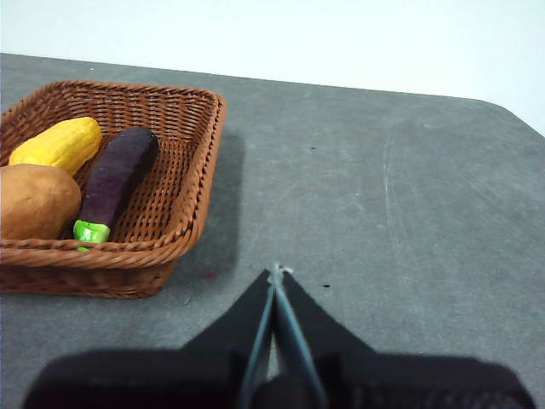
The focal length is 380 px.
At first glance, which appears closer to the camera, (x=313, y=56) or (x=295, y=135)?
(x=295, y=135)

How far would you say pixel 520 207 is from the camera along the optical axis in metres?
0.415

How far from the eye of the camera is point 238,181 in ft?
1.318

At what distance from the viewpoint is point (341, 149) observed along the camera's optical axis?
493 mm

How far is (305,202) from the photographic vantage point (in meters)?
0.383

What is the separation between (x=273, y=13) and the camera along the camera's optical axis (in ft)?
2.103

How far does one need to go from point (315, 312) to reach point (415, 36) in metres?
0.680

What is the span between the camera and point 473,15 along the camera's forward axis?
636 mm

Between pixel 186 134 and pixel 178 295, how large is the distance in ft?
0.759

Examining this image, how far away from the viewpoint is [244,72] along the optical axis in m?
0.699

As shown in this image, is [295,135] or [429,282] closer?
[429,282]

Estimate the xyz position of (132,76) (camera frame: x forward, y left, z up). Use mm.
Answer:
(642, 245, 212)

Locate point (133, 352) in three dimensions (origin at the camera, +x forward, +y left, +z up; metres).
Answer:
(0.057, 0.022, -0.022)

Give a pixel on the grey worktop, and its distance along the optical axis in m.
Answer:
(383, 214), 0.379 m

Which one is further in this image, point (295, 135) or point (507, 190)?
point (295, 135)

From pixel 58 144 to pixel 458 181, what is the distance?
1.364 feet

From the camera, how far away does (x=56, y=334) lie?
236 millimetres

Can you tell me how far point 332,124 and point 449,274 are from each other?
30.4 cm
